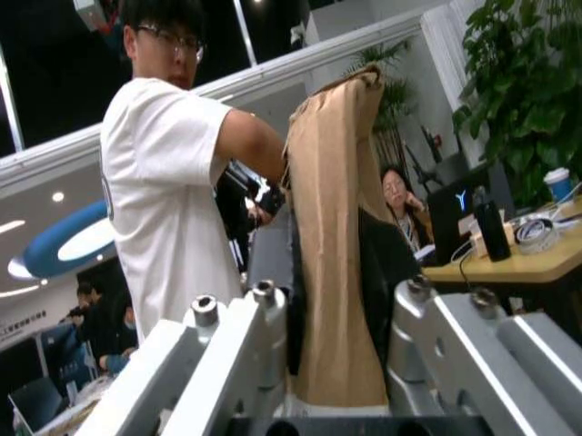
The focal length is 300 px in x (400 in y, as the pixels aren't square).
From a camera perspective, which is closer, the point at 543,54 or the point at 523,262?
the point at 523,262

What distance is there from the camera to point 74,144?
2270 mm

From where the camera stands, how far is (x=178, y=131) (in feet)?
2.09

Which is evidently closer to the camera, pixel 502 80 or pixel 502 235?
pixel 502 235

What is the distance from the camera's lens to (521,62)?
6.683 feet

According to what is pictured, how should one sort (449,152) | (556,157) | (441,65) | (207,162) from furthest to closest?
(449,152) → (441,65) → (556,157) → (207,162)

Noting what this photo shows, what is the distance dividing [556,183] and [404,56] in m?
2.25

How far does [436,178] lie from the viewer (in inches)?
120.20

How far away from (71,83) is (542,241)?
15.771 feet

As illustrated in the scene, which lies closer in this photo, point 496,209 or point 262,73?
point 496,209

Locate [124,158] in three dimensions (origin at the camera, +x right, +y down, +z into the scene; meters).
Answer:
(-0.378, -0.102, 0.666)

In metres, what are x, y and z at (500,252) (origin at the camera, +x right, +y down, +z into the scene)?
(0.769, 0.093, 1.064)

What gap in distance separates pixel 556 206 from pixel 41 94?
5051 millimetres

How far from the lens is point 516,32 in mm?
2102

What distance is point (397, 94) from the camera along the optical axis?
11.028ft

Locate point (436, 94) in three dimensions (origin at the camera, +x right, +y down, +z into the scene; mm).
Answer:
(1533, -963, 3052)

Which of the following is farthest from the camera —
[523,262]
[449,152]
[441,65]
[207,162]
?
[449,152]

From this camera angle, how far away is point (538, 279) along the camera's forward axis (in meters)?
0.86

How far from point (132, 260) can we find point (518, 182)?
7.994ft

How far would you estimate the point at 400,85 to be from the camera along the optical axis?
11.003 feet

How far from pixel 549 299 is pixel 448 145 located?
8.565 ft

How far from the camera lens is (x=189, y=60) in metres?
0.80

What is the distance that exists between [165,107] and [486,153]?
240.0cm
